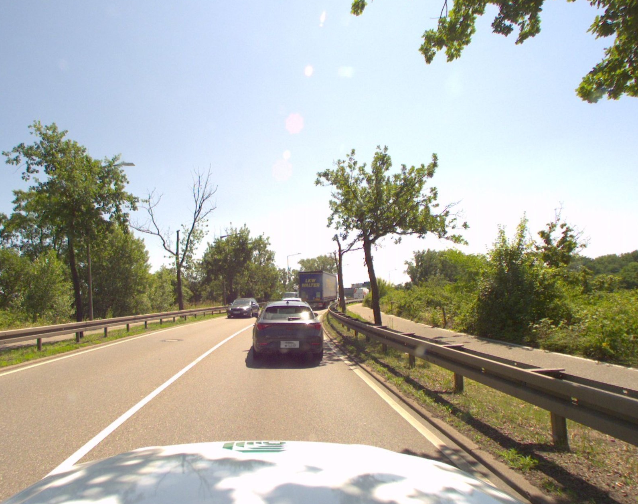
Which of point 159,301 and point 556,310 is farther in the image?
point 159,301

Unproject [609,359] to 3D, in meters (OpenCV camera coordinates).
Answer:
(5.25, 2.03, 8.16)

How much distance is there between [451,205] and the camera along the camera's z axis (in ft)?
44.6

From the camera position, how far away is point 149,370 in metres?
7.53

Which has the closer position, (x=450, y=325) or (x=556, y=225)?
(x=450, y=325)

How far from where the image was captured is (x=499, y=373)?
4.45 m

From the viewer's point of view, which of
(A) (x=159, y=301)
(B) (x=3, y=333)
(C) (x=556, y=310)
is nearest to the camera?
(B) (x=3, y=333)

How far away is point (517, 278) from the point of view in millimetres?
11989

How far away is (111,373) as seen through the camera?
7147mm

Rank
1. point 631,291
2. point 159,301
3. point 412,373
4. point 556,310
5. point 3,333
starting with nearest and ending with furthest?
point 412,373 < point 3,333 < point 631,291 < point 556,310 < point 159,301

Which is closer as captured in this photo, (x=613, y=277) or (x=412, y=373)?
(x=412, y=373)

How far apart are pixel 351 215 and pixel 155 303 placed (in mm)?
23287

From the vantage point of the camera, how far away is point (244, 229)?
121ft

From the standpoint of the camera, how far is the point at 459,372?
5.21 metres

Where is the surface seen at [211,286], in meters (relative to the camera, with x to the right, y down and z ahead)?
(-14.58, 4.52, 50.36)

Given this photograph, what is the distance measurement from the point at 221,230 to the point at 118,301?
1305 cm

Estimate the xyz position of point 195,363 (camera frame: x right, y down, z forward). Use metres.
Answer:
(-2.90, 2.55, 8.48)

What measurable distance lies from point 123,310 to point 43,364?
19539mm

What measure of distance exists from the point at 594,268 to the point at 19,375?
19.7 metres

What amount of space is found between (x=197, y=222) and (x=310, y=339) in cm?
1934

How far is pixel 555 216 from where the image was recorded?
17491mm

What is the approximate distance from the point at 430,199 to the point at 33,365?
13543 millimetres

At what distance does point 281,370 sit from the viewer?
785cm
